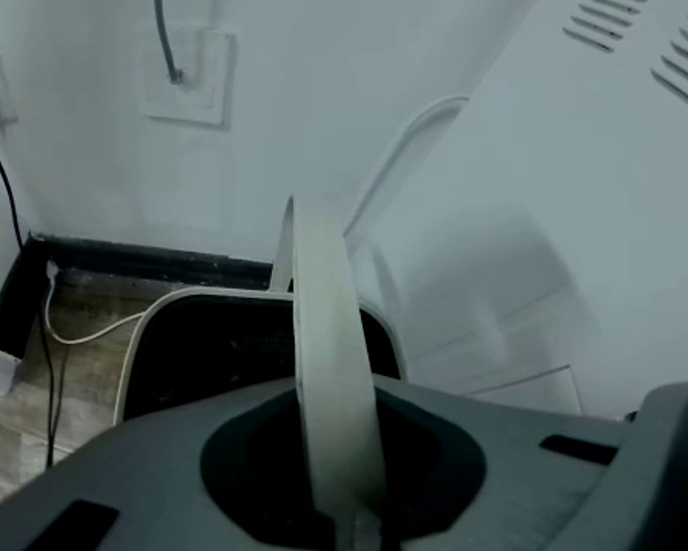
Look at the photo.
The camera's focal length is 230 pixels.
Q1. What's the depth to the handle @ (330, 378)?
A1. The camera is 85 mm from the handle @ (330, 378).

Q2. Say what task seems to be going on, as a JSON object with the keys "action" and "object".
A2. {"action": "gripping by the handle", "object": "container with a dark interior"}

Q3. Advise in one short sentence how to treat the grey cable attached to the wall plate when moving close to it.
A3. Keep clear of it so that it isn't snagged or pulled loose.

Q4. Report the depth value at the wall outlet @ (192, 79).
A4. Roughly 143 mm.

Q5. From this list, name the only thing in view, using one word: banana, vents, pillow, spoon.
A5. Vents

Q6. distance from camera to the point at (240, 62)?
A6. I'd estimate 143 mm.

